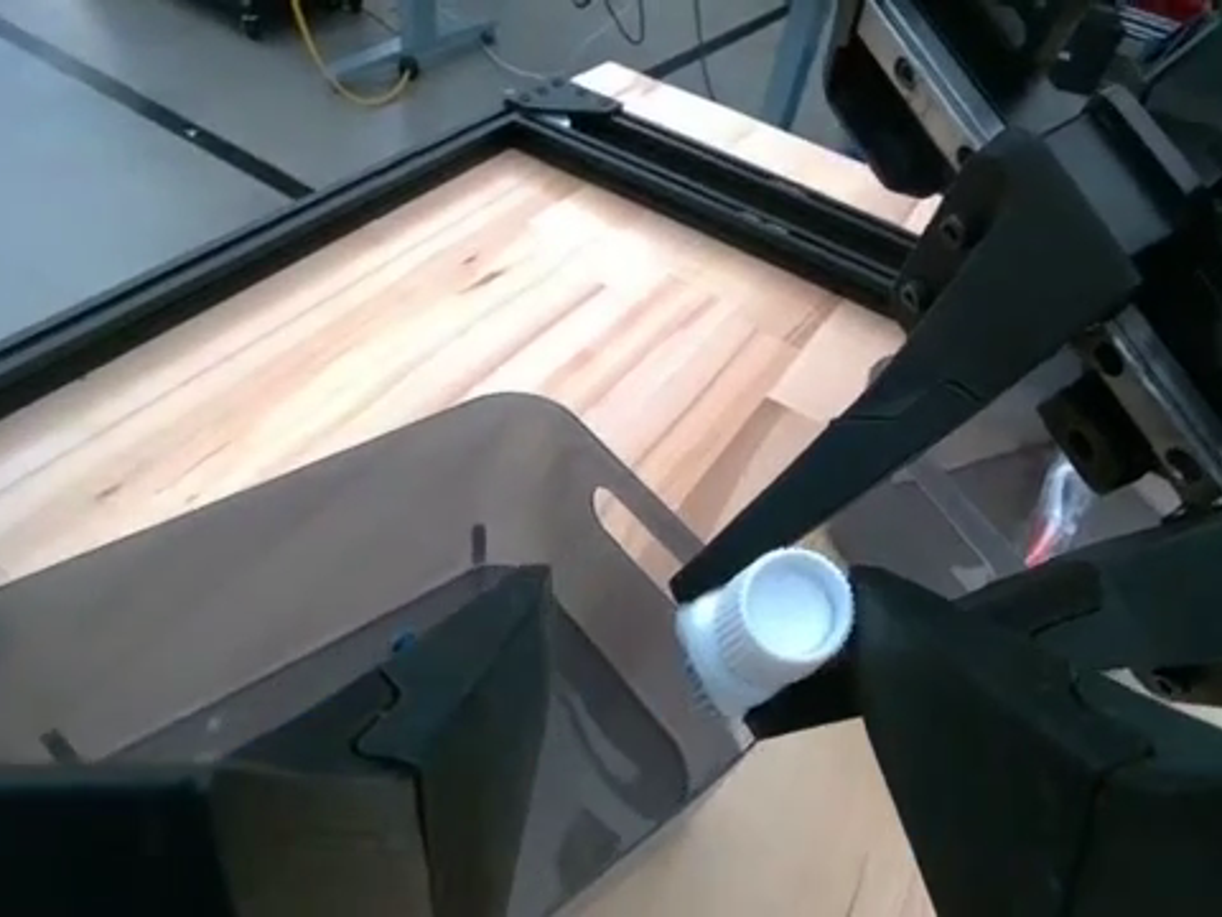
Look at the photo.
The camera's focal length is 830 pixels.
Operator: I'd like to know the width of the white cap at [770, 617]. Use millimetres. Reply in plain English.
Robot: The white cap at [770, 617] is approximately 16 millimetres in width.
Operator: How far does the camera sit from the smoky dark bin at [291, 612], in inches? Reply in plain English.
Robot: The z-distance from the camera to the smoky dark bin at [291, 612] is 10.6 inches.
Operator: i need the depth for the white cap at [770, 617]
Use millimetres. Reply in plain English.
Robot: The distance from the camera to the white cap at [770, 617] is 108 millimetres.
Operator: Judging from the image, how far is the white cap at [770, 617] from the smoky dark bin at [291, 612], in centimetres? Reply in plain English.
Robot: As the crow flies, the white cap at [770, 617] to the smoky dark bin at [291, 612] is 20.8 centimetres.
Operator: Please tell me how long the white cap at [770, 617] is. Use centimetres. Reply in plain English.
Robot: A ruler laid along the white cap at [770, 617] would read about 2.5 centimetres.
